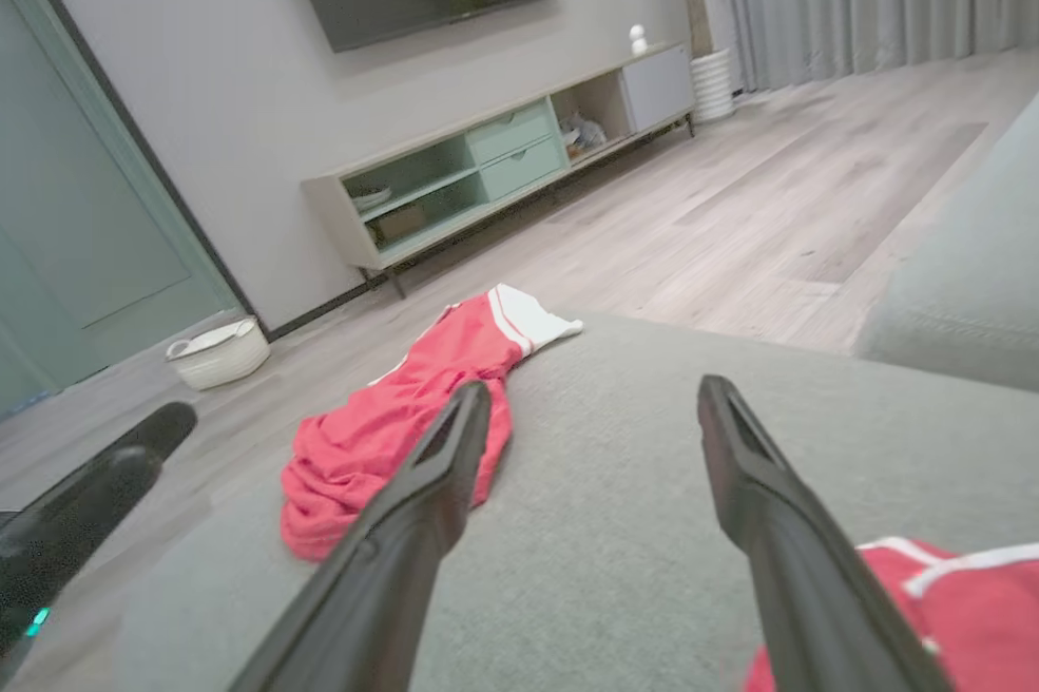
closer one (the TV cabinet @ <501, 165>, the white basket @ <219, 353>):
the white basket
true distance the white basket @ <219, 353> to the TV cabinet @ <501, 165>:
1.3 m
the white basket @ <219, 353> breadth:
0.2 m
